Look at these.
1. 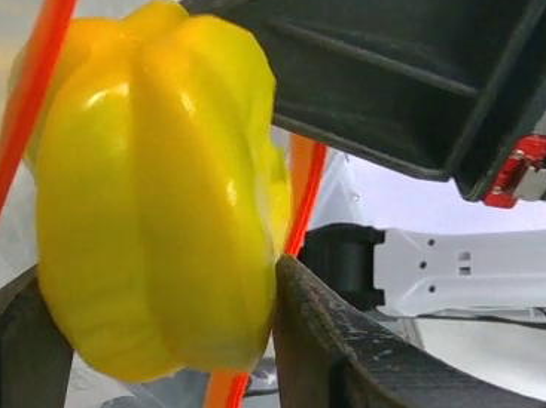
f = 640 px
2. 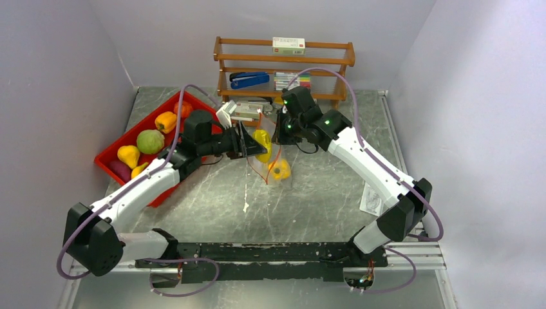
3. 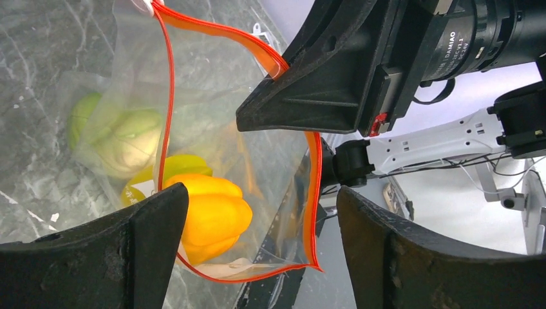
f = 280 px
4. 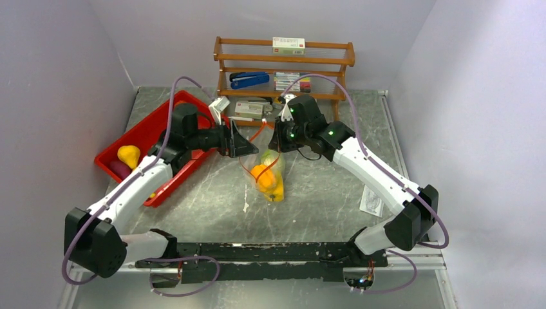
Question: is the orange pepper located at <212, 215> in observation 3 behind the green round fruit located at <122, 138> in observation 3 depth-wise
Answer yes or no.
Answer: no

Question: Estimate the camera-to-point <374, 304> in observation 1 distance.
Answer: Roughly 504 mm.

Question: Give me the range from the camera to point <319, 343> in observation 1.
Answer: Looks like 101 mm.

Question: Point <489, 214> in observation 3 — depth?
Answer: Its depth is about 1023 mm.

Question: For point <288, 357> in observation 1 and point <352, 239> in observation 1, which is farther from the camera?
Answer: It would be point <352, 239> in observation 1.

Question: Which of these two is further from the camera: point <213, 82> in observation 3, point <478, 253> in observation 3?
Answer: Looks like point <213, 82> in observation 3.

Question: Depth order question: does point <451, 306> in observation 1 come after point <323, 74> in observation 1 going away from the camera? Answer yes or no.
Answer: yes

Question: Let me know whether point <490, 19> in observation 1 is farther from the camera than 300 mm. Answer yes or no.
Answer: no

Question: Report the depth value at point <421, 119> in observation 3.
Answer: About 749 mm from the camera.

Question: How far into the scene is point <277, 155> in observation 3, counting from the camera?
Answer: I'd estimate 551 mm.

